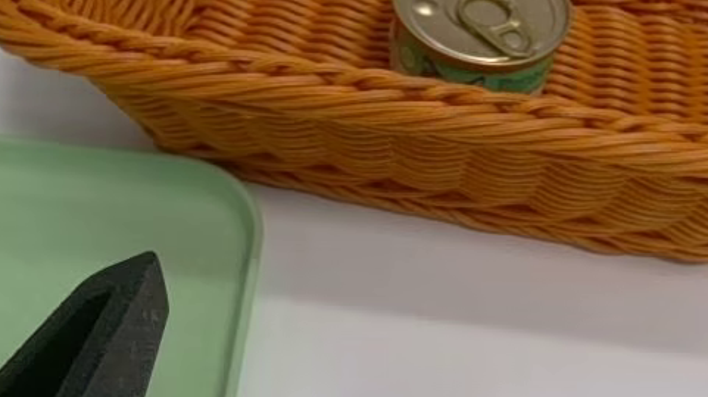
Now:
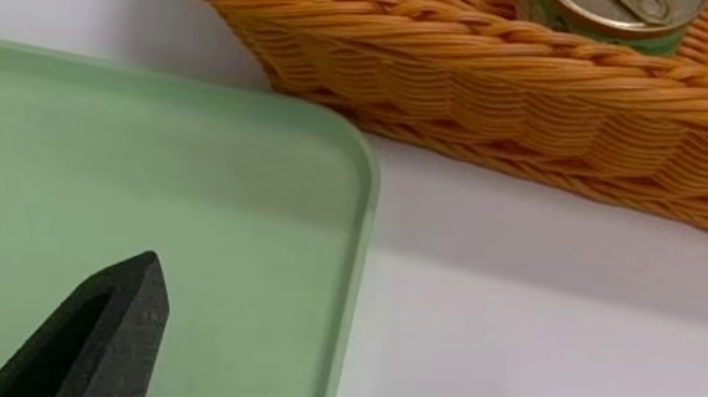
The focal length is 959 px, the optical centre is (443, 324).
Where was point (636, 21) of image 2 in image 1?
[501, 56]
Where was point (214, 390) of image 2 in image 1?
out of view
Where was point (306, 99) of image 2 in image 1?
[189, 154]
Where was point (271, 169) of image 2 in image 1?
[158, 226]
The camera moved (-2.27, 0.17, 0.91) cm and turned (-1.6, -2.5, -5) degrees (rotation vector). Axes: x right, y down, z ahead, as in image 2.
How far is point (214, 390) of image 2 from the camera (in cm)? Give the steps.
In image 1: out of view, so can't triangulate
Estimated depth ≈ 28.5 cm
